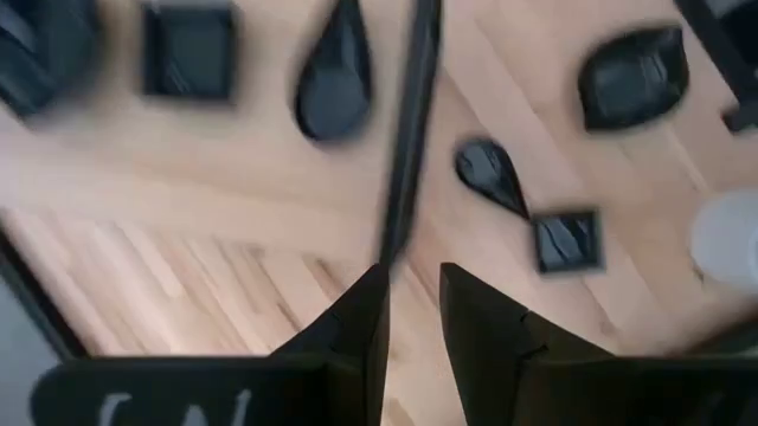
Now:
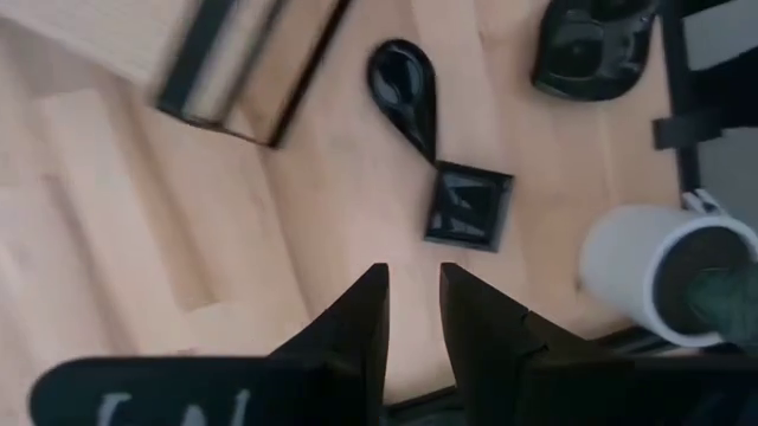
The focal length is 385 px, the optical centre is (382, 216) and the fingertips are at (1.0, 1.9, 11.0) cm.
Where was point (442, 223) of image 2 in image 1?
[550, 260]
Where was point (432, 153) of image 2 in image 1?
[524, 209]
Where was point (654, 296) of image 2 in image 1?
out of view
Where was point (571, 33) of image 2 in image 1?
[608, 78]
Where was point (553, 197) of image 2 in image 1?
[644, 209]
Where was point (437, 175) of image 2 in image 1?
[534, 225]
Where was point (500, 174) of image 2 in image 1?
[587, 208]
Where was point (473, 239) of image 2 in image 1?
[582, 265]
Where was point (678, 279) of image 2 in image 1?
out of view
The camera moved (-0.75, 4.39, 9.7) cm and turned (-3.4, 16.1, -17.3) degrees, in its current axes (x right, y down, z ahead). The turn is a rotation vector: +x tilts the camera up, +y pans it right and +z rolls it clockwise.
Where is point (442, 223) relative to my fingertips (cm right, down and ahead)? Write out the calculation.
Match in image 1: (550, 260)
Lens distortion: small
Corrected for the turn = (550, 260) rotated by (3.4, -16.1, 17.3) degrees = (418, 264)
Shift in y = 264 - 223 = 41 px
Pixels from centre = 264 - 216 = 48 px
Depth = (focal length * move down - pixels from centre * move ahead) / shift = (385 * 4.39 - 48 * 9.7) / 41 = (1690.15 - 465.6) / 41 = 1224.55 / 41 = 29.9 cm
Right of the camera = (x - centre x) * depth / focal length = (442 - 382) * 29.9 / 385 = 4.7 cm
Down from the camera = (y - centre y) * depth / focal length = (223 - 216) * 29.9 / 385 = 0.5 cm
Offset = (right, down, depth) - fingertips = (4.7, 0.5, 29.9) - (1.0, 1.9, 11.0) = (3.7, -1.4, 18.9) cm
Would the fingertips close on that exact spot? no
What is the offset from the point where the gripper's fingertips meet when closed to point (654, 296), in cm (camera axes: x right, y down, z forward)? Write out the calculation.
Match in image 1: out of view, so can't triangulate
Depth: about 26.1 cm
Right of the camera: about 18.7 cm
Down from the camera: about 5.5 cm
Offset = (right, down, depth) - fingertips = (18.7, 5.5, 26.1) - (1.0, 1.9, 11.0) = (17.7, 3.6, 15.1) cm
Would the fingertips close on that exact spot? no
